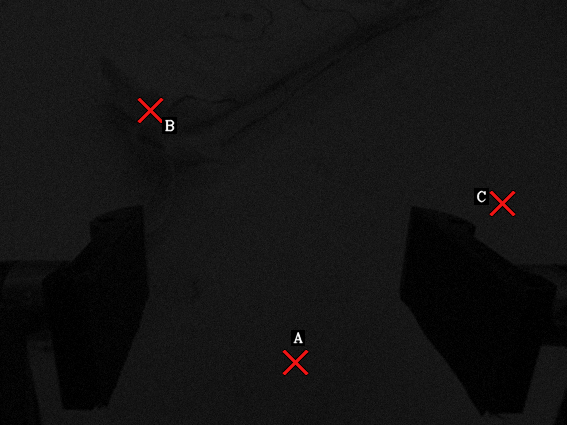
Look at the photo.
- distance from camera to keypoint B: 18.9 cm
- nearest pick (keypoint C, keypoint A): keypoint A
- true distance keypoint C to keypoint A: 13.6 cm
